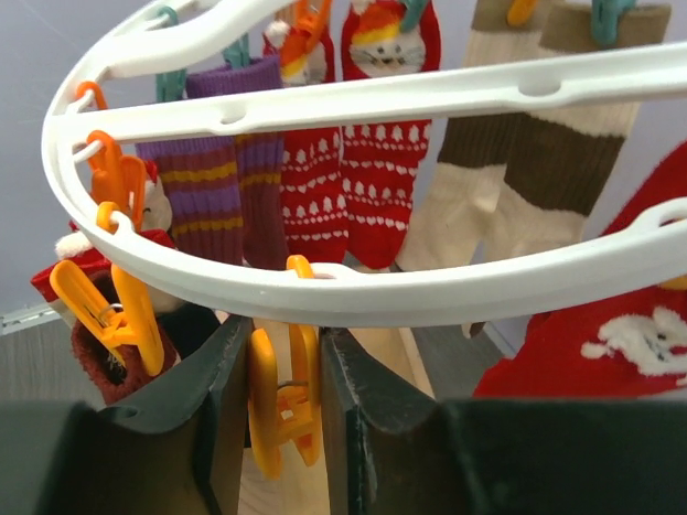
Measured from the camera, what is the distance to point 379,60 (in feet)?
1.051

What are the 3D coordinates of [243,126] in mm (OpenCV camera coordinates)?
(-40, -52, 185)

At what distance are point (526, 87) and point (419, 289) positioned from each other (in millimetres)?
91

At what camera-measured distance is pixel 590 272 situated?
0.378 ft

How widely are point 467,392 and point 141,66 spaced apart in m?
0.507

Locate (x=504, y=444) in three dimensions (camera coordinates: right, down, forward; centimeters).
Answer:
(1.1, 1.3, 3.3)

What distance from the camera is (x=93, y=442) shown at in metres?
0.037

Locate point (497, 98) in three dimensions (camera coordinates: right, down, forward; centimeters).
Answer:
(5.0, -5.2, 16.4)

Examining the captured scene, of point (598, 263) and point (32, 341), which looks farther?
point (32, 341)

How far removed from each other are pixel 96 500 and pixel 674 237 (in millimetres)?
124

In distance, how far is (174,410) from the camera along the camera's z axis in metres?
0.072

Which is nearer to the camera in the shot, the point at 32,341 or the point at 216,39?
the point at 216,39

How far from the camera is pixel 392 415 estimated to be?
2.86 inches

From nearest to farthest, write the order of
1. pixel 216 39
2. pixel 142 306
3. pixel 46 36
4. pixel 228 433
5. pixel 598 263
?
pixel 228 433
pixel 598 263
pixel 142 306
pixel 216 39
pixel 46 36

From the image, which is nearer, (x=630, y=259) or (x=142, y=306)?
(x=630, y=259)

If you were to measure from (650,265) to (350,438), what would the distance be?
0.085 meters

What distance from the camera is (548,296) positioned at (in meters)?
0.116

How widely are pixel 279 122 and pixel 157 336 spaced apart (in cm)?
9.8

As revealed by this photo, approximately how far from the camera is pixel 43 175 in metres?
0.575

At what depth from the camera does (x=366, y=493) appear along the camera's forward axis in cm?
6.2

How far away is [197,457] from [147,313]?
12.8 centimetres

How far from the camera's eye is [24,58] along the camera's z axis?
1.600 feet

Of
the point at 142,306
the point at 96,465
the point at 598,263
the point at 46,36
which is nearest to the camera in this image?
the point at 96,465
